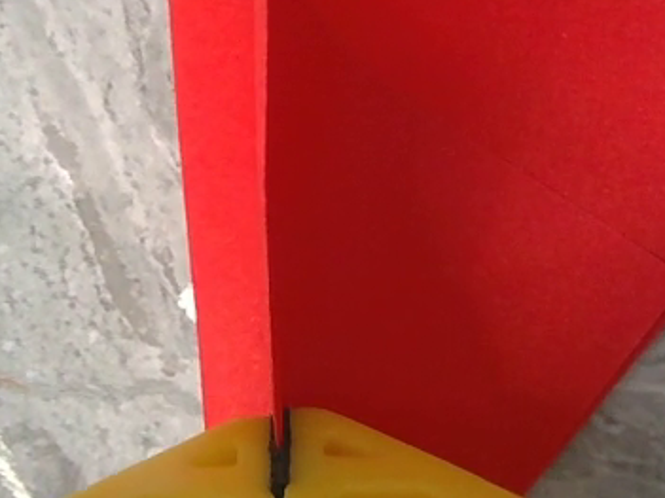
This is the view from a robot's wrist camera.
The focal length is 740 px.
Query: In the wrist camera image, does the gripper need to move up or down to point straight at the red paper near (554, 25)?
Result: up
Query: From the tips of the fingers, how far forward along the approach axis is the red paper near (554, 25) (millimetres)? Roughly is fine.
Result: 22 millimetres
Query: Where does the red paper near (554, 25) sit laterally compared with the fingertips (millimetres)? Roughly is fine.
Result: right 34 millimetres
